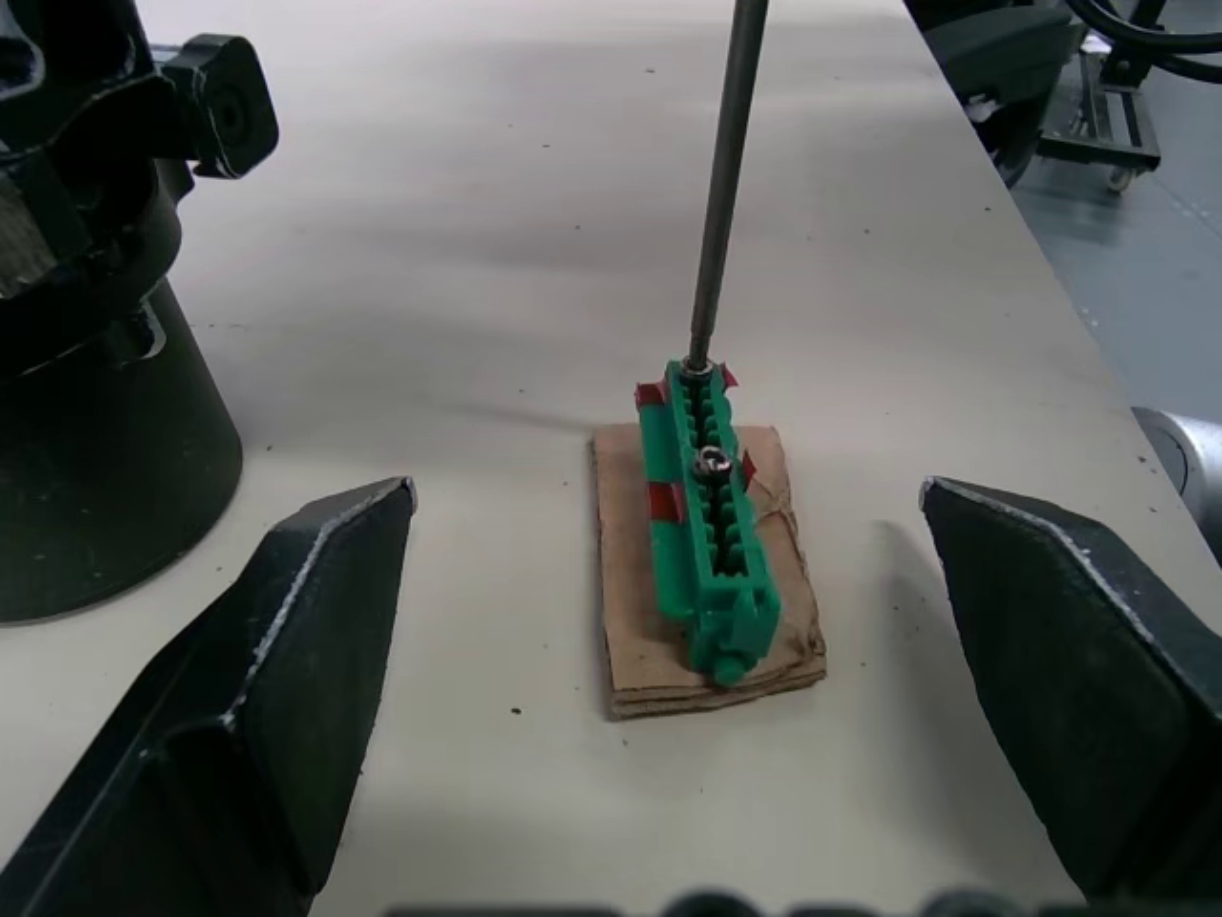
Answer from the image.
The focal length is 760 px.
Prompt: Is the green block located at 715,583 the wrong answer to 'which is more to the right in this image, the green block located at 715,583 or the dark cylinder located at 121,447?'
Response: No.

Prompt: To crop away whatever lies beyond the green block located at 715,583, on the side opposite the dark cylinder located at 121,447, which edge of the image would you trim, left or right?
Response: Right.

